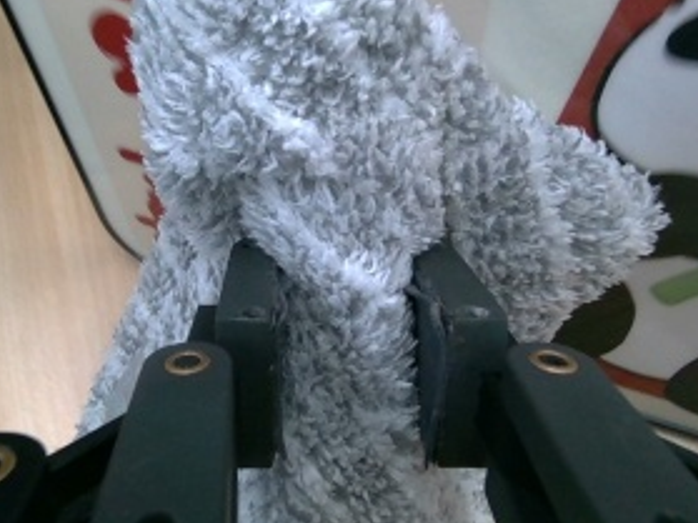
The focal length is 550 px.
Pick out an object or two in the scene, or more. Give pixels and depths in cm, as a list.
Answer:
- cloth (354,136): 8.5 cm

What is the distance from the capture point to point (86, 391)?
21.3 cm

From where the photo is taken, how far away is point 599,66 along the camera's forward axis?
0.346 feet

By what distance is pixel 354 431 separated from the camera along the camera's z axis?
9.0cm

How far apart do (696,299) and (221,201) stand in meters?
0.115

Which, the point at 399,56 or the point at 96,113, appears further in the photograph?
the point at 96,113

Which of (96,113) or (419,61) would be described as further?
(96,113)

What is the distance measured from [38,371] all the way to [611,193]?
22.3cm

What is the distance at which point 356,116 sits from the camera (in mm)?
84

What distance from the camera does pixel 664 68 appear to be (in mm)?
102

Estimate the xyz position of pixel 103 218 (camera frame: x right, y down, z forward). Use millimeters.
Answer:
(-103, -18, 218)

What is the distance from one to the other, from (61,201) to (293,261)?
8.51 inches

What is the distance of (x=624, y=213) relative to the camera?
0.093 meters

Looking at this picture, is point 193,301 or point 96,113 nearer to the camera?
point 193,301

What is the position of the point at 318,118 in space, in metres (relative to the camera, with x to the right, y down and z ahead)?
(-0.005, -0.022, 0.083)

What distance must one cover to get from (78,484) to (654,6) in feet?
0.373

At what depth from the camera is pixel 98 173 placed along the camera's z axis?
0.195 m

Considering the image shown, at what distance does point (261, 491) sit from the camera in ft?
0.305
